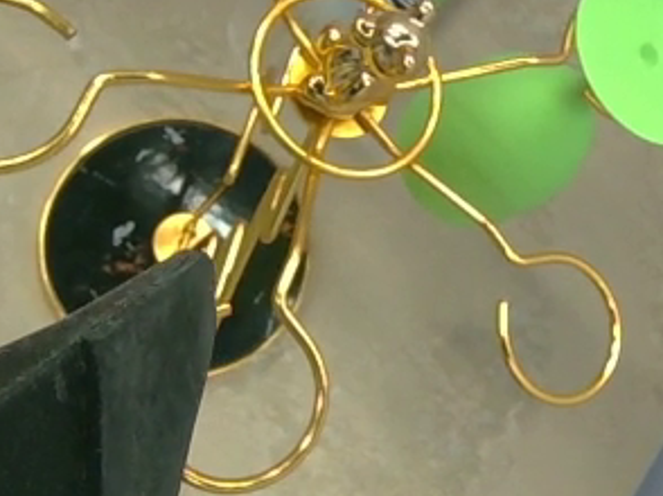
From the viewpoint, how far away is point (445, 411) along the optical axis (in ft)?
1.968

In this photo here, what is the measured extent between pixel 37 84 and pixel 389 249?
0.792ft

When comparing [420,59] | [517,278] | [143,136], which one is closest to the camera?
[420,59]

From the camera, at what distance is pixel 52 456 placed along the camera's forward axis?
99 millimetres

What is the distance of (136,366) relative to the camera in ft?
0.395

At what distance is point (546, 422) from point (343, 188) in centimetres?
21.9

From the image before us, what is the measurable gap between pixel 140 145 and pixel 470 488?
12.02 inches

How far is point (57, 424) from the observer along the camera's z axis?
3.92 inches

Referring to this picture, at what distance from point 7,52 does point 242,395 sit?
9.68 inches

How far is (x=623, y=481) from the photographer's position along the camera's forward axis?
25.12 inches

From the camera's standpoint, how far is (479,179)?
0.398 m

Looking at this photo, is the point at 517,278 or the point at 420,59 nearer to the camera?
the point at 420,59

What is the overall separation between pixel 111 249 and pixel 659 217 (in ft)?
1.389

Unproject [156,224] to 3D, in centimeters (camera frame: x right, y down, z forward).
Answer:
(-10.0, -1.5, 53.6)

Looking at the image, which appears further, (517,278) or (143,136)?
(517,278)

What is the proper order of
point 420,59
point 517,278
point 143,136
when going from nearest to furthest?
1. point 420,59
2. point 143,136
3. point 517,278

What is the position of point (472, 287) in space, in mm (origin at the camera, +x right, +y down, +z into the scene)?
(100, 28, 623)

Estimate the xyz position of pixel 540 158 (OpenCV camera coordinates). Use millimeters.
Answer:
(93, -40, 387)

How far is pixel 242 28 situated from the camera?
23.49 inches

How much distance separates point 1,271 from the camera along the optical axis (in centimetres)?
52.3

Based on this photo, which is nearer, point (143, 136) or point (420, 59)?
point (420, 59)

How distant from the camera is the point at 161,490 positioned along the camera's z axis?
0.130 meters

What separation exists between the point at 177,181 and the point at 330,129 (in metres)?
0.271
